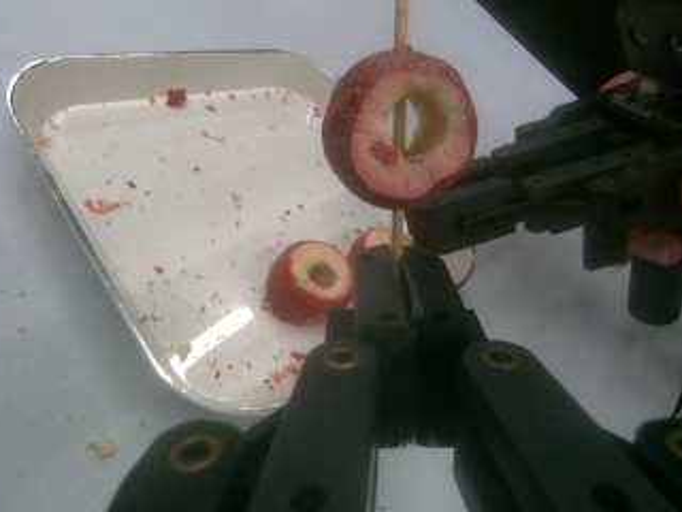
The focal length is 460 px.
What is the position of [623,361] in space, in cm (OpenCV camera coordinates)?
(15.2, 5.7, 24.4)

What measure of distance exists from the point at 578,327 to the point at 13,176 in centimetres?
26.1

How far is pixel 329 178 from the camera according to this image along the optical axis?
220 millimetres

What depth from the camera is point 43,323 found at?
134mm

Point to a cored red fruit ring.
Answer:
[374, 150]

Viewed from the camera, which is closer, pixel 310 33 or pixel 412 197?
pixel 412 197

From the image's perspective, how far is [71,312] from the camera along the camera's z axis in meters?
0.139

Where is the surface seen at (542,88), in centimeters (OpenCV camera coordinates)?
(18.8, -15.6, 42.7)

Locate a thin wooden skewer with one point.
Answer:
(401,22)

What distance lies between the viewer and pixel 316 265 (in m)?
0.163

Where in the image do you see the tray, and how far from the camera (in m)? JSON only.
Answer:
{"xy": [90, 65], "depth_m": 0.176}

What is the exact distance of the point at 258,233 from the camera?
7.20 inches

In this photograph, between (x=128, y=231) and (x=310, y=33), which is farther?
(x=310, y=33)

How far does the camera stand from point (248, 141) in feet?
0.687

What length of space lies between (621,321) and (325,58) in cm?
23.7

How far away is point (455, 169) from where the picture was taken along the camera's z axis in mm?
87

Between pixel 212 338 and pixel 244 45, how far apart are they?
17.9 centimetres

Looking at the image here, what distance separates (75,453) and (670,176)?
199 mm

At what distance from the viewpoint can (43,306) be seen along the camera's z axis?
13.7cm

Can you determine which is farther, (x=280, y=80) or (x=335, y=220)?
(x=280, y=80)
